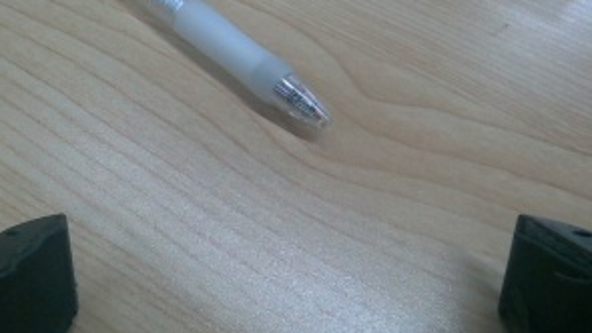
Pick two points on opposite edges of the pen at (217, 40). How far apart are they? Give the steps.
Real size: about 1.1 cm
Edges: (206, 54), (231, 23)
Apparent size = sqrt((231 - 206)^2 + (54 - 23)^2) = 40 px
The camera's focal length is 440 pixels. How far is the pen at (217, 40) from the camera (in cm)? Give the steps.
Depth = focal length * real size / apparent size = 440 * 1.1 / 40 = 12.1 cm
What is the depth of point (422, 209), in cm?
10.9
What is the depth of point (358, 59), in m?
0.130
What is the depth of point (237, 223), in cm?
10.7
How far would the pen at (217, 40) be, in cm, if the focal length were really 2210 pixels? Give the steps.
Depth = focal length * real size / apparent size = 2210 * 1.1 / 40 = 60.8 cm
